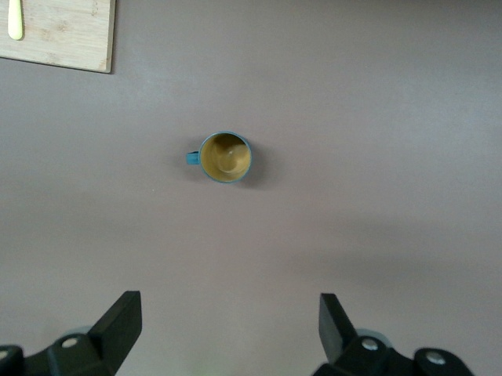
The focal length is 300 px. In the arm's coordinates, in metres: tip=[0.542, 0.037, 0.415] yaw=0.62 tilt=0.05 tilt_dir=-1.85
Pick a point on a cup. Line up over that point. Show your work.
Cup: pixel (223, 157)
Where the gripper would land: (254, 187)
Gap right in the image ≈ -0.056 m
Gap up in the image ≈ 0.059 m
Image right, in the arm's axes = (cos(yaw), sin(yaw)) = (cos(0.62), sin(0.62)) = (0.814, 0.581)
Image up, in the arm's axes = (-sin(yaw), cos(yaw)) = (-0.581, 0.814)
Move = gap right * image right + gap up * image up = -0.056 * (0.814, 0.581) + 0.059 * (-0.581, 0.814) = (-0.080, 0.015) m
Target = tip + move = (0.542, 0.037) + (-0.080, 0.015) = (0.462, 0.052) m
Length of the move = sqrt((-0.080)^2 + 0.015^2) = 0.081 m
Lined up already (within 0.02 m)? 0.081 >= 0.02, so no
